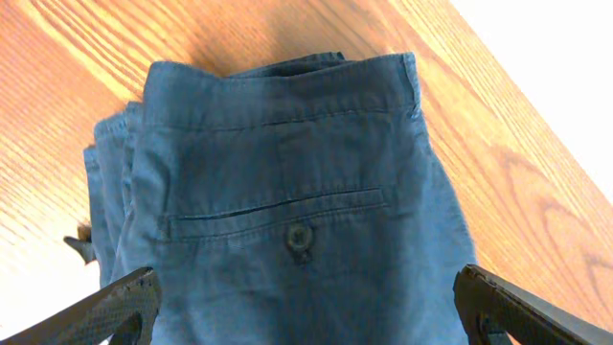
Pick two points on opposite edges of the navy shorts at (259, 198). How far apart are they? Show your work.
Real size: about 27.6 cm
Opposite edges: (90, 198), (455, 198)
Apparent size = 455 - 90 = 365 px
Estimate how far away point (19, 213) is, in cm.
21.5
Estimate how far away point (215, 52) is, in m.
0.275
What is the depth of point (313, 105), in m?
0.219
